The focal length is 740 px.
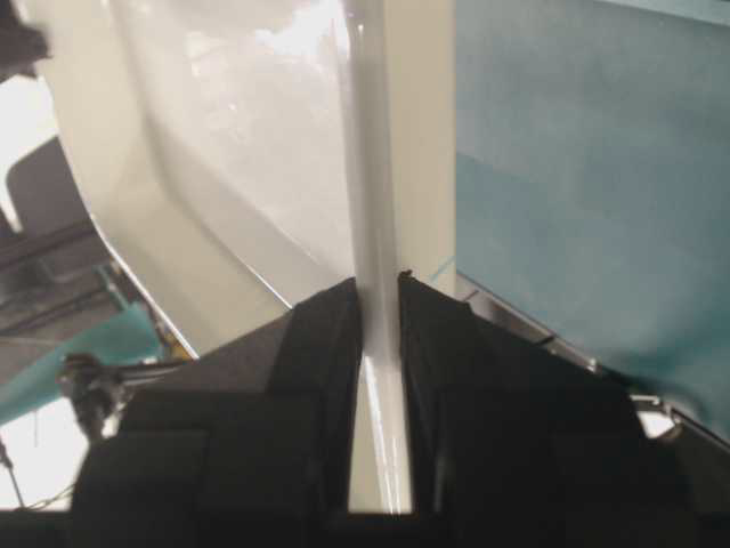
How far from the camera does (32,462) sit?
187.64 inches

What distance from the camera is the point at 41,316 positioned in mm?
4862

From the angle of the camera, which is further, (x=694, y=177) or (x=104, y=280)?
(x=104, y=280)

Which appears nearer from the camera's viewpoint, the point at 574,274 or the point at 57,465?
the point at 574,274

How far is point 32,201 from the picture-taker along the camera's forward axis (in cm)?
294.8

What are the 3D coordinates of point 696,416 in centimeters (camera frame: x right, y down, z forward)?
(24.7, 9.6, 54.3)

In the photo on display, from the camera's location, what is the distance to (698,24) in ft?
1.278

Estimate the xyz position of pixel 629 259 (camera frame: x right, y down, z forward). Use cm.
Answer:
(19.1, -1.8, 52.6)

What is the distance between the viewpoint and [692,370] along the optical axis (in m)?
0.521

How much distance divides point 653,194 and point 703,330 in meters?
0.098

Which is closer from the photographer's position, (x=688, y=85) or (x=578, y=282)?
(x=688, y=85)

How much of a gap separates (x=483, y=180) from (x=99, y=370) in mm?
669

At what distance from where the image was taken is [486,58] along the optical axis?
554mm

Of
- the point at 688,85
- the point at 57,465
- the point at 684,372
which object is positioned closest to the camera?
the point at 688,85

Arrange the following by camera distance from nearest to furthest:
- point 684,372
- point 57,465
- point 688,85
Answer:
point 688,85
point 684,372
point 57,465

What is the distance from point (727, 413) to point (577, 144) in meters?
0.213

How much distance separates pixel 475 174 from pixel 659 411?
24.5cm

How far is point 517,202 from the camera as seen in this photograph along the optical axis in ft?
2.001

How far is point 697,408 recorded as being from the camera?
53.7cm

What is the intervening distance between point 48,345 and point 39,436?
23.32 inches

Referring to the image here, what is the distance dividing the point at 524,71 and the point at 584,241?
0.135 m

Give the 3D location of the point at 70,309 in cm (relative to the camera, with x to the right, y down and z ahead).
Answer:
(-193.9, 16.4, 494.7)

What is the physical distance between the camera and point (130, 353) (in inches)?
161.38
